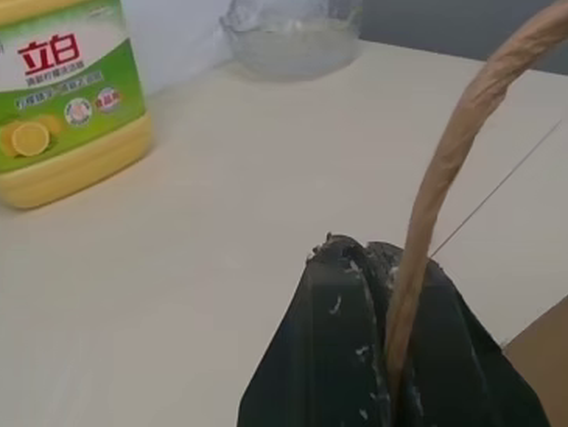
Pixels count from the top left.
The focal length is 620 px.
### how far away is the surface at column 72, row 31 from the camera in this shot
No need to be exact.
~0.47 m

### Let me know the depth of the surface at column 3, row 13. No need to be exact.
~0.44 m

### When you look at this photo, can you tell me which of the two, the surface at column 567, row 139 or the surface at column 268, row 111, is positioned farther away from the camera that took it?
The surface at column 268, row 111

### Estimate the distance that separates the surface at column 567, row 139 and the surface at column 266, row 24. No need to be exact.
~0.41 m

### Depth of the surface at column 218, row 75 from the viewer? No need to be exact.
~0.74 m

